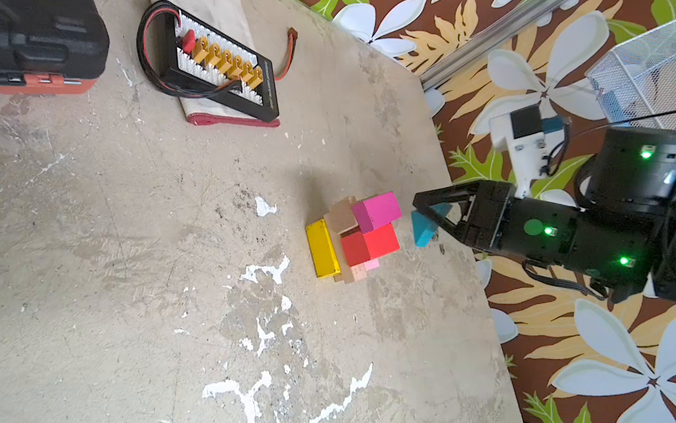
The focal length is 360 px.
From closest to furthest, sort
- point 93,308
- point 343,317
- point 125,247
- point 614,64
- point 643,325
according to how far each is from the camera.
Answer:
point 93,308, point 125,247, point 343,317, point 614,64, point 643,325

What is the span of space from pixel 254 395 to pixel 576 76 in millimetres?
802

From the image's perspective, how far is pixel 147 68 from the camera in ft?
1.018

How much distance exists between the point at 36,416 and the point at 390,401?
1.210 ft

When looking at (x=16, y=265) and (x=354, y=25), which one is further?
(x=354, y=25)

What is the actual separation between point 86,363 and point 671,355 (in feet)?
2.759

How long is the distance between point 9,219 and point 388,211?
1.064 feet

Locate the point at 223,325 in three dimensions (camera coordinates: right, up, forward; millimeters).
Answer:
(-100, -93, 296)

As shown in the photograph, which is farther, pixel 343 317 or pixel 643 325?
pixel 643 325

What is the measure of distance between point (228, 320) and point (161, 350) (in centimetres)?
6.6

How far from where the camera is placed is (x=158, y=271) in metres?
0.267

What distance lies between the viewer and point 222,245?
12.74 inches

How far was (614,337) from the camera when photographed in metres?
0.719

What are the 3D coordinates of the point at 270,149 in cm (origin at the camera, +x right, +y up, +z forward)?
(-8.0, 6.5, 42.1)

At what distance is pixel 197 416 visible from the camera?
25.1 centimetres

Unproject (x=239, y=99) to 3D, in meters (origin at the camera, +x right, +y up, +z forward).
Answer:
(-0.104, 0.107, 0.373)

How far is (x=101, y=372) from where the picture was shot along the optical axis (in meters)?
0.211

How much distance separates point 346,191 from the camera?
51.4cm

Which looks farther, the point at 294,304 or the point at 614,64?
the point at 614,64

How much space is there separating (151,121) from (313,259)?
215mm

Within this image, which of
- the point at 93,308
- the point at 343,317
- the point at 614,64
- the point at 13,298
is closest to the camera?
the point at 13,298

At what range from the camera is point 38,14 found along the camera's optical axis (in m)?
0.205

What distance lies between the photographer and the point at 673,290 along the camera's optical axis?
0.337m
